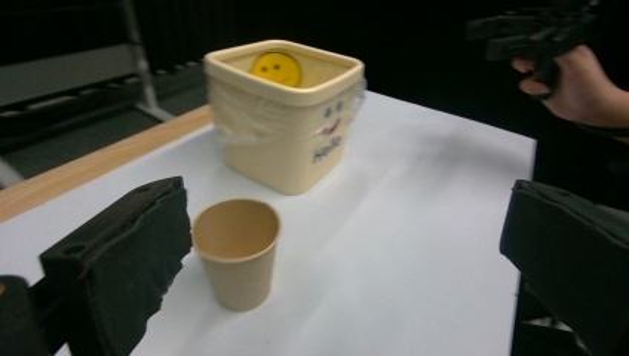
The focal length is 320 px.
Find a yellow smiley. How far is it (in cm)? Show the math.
Position in the image: (276, 66)
Edge pixels: (257, 60), (300, 74)
Size in pixels = √((300 - 257)² + (74 - 60)²) = 45 px
Real size ≈ 6.7 cm
Distance from the camera = focal length · real size / size in pixels = 320 · 6.7 / 45 = 47.6 cm
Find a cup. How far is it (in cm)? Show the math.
Position in the image: (236, 226)
Edge pixels: (235, 199), (235, 310)
Size in pixels = 310 - 199 = 111 px
Real size ≈ 9.9 cm
Distance from the camera = focal length · real size / size in pixels = 320 · 9.9 / 111 = 28.5 cm
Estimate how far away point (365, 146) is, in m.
0.545
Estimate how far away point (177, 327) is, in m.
0.276
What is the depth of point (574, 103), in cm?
41.7
